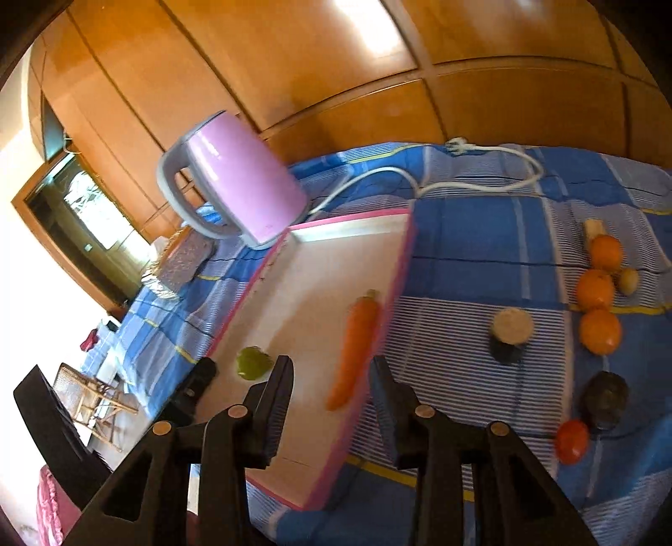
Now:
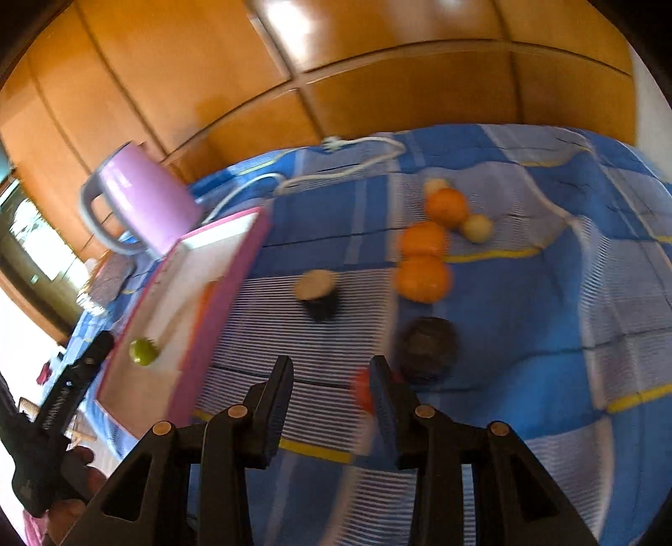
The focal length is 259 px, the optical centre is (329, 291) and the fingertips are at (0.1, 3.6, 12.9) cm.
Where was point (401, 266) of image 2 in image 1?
[572, 311]
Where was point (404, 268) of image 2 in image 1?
[586, 317]
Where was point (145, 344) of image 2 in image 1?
[253, 355]
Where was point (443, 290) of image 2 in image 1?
[614, 344]
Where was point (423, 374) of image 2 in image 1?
[601, 427]
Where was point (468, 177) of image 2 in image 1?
[607, 217]
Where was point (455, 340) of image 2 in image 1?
[626, 396]
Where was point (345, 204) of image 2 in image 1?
[499, 224]
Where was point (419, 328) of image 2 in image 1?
[605, 383]
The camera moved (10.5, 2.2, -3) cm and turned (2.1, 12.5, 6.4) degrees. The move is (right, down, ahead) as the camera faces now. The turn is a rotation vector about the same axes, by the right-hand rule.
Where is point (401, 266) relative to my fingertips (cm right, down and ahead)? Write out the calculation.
In image 1: (572, 311)
Lens distortion: too large to triangulate
Depth ≈ 18.1 cm
Right of the camera ≈ 5.2 cm
Down from the camera ≈ -1.8 cm
From the fingertips = (right, down, depth) - fingertips = (5.2, -1.8, 18.1) - (0.1, 3.6, 12.9) = (5.1, -5.4, 5.2) cm
Between the fingers? no
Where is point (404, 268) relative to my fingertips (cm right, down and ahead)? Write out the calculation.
In image 1: (586, 317)
Lens distortion: too large to triangulate
Depth ≈ 17.9 cm
Right of the camera ≈ 5.3 cm
Down from the camera ≈ -1.7 cm
From the fingertips = (right, down, depth) - fingertips = (5.3, -1.7, 17.9) - (0.1, 3.6, 12.9) = (5.2, -5.3, 5.0) cm
Between the fingers? no
